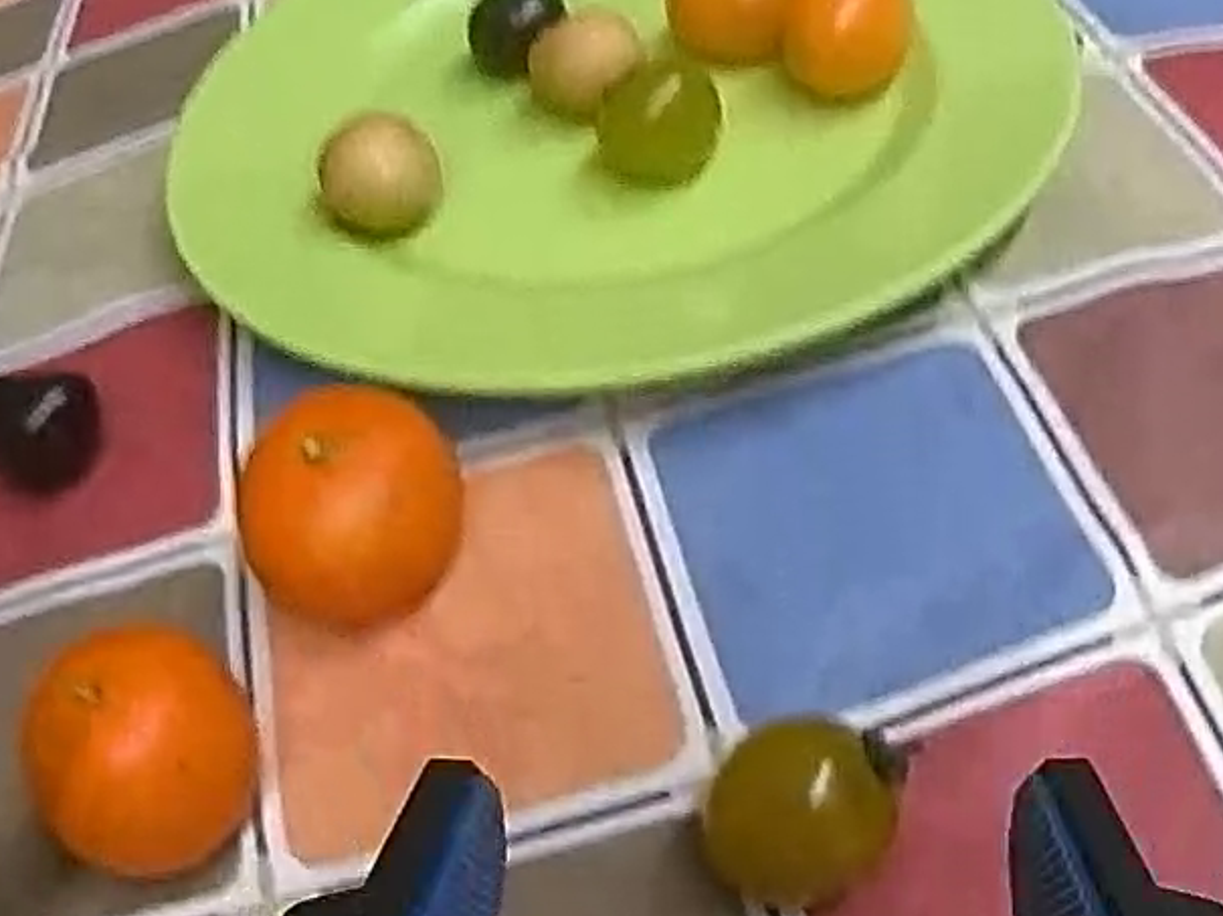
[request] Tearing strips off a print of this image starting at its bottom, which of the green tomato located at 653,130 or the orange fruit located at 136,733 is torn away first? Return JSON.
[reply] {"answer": "the orange fruit"}
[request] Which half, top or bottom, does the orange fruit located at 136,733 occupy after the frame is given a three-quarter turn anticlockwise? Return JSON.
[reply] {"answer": "top"}
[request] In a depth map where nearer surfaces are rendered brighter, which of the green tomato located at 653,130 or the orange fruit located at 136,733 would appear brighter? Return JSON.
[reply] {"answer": "the orange fruit"}
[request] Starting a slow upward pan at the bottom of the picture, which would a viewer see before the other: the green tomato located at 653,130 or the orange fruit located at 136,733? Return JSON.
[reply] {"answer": "the orange fruit"}
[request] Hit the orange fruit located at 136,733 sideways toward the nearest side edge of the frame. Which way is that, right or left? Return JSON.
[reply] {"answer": "left"}
